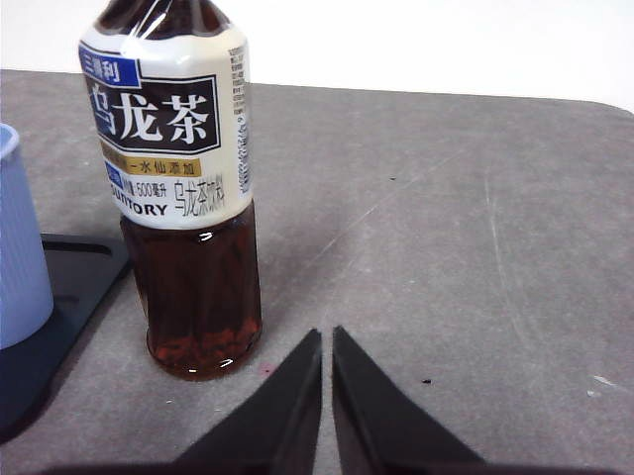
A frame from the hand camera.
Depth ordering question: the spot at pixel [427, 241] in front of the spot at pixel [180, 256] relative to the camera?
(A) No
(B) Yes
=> A
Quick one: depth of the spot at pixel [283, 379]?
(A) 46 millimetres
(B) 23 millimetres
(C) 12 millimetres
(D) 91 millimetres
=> D
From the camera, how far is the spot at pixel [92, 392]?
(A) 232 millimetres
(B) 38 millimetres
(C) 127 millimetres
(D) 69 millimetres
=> A
